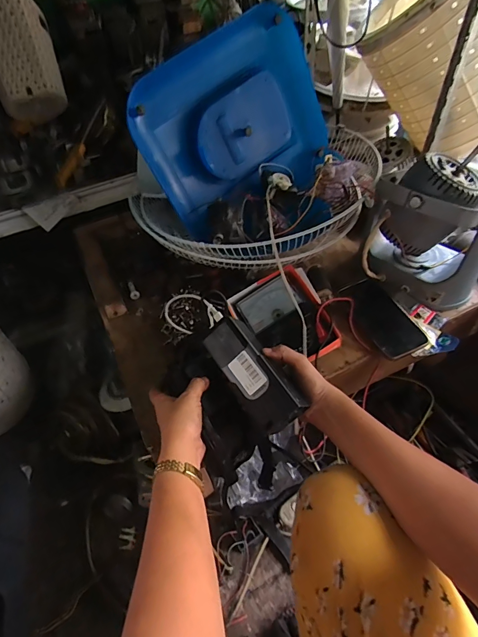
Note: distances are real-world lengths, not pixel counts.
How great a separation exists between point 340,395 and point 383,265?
319mm

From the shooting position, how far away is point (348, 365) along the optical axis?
0.593 metres

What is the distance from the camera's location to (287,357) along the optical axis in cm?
47.7

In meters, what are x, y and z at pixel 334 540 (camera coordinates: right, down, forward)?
(0.098, 0.229, 0.373)

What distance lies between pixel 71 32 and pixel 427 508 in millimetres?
1258

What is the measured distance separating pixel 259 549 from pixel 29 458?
58.1 cm

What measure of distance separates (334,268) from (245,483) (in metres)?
0.482

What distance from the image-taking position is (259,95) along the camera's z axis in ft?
2.063

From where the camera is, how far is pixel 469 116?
2.657 ft

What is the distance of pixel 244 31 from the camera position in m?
0.590

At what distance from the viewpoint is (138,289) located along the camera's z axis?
746 mm

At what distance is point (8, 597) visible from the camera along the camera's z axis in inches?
22.44

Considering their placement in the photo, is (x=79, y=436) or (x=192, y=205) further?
(x=79, y=436)

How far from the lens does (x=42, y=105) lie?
616mm

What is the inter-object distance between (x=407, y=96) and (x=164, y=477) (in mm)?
901

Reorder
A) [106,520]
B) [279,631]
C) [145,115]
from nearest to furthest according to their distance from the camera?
1. [145,115]
2. [279,631]
3. [106,520]

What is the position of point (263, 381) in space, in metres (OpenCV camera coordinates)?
(0.030, 0.078, 0.454)

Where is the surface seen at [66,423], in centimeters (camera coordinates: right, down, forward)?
(-37.3, 23.0, 79.1)

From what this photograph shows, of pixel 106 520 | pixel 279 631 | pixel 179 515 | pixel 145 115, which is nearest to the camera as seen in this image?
pixel 179 515

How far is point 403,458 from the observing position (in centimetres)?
38.9

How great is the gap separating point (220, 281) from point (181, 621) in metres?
0.553

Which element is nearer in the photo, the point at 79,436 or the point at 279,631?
the point at 279,631

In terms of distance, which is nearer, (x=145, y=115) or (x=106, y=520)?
(x=145, y=115)
